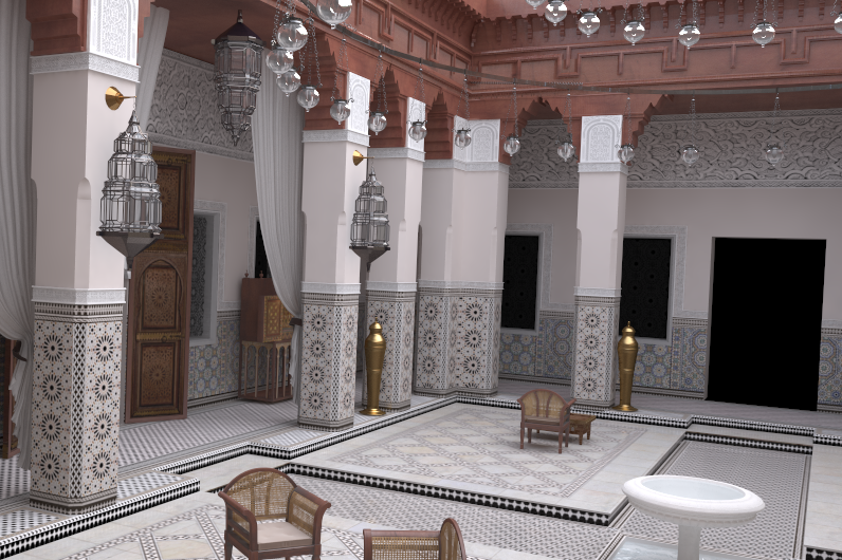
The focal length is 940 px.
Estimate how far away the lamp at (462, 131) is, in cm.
429.7
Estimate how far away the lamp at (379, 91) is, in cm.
385.2
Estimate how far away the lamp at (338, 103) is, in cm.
358.1
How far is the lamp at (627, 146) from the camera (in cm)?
461.9
